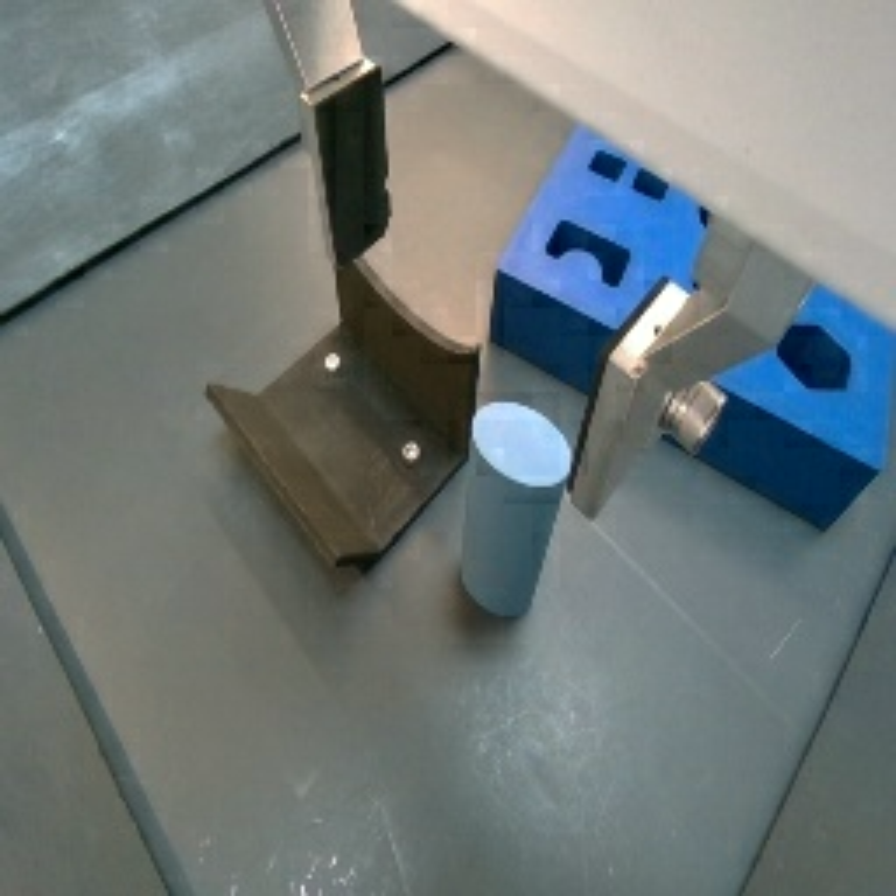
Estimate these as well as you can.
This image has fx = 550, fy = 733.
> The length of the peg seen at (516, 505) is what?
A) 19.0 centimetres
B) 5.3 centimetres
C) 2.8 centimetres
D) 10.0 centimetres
D)
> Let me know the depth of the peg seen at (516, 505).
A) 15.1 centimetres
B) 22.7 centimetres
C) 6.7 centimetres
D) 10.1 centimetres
B)
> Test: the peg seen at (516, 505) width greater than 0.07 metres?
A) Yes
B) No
B)
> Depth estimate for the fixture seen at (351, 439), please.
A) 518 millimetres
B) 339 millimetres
B)
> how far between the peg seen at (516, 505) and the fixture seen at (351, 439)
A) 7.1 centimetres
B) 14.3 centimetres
B)
